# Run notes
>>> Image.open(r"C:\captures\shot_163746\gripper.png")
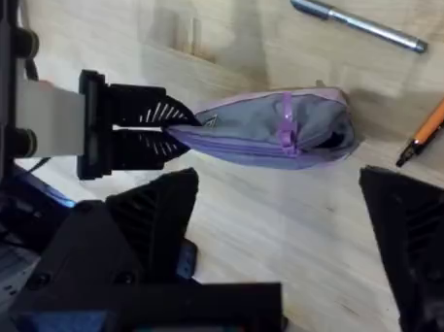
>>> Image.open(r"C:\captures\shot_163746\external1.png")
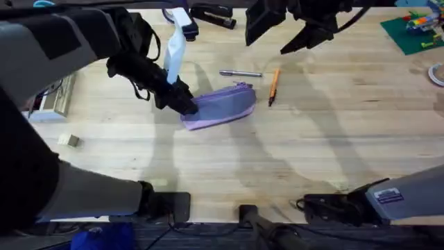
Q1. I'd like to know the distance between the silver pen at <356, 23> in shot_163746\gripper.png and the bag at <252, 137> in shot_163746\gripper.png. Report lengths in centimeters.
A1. Approximately 14.8 centimetres.

